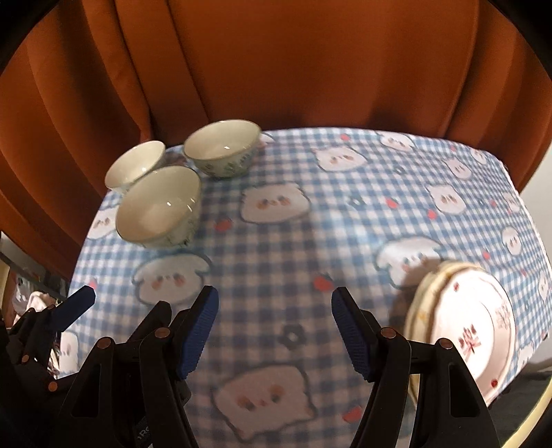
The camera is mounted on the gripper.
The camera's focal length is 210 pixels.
pixel <363, 188> z distance from camera: 32 centimeters.
pixel <312, 148> z distance from camera: 38 centimeters.
pixel <399, 312> z distance from camera: 21 centimeters.
pixel <329, 228> z distance from camera: 28 centimeters.
pixel <386, 167> z distance from camera: 35 centimeters.
pixel <210, 305> z distance from camera: 10 centimeters.
